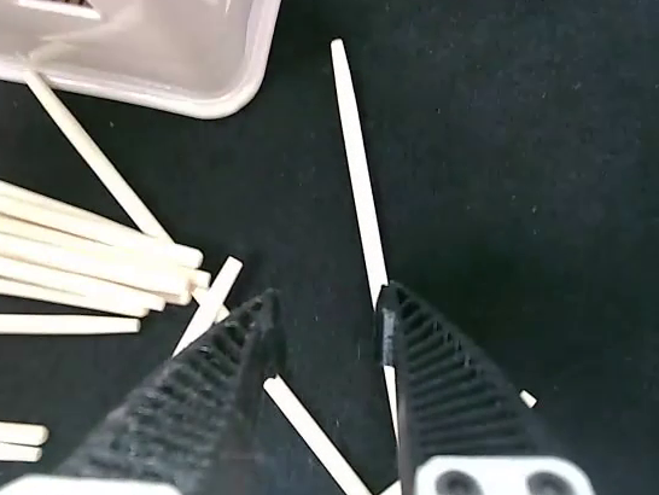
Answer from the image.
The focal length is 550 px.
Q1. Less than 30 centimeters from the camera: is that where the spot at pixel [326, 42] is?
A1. yep

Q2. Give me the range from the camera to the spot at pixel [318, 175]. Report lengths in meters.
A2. ~0.175 meters

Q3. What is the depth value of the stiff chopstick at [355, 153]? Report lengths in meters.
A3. ~0.173 meters

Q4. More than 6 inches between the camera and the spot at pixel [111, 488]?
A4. nope

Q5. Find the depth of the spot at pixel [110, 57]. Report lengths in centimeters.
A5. ~15.3 centimeters

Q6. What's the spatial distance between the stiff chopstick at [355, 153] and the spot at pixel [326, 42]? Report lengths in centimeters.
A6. ~3.9 centimeters

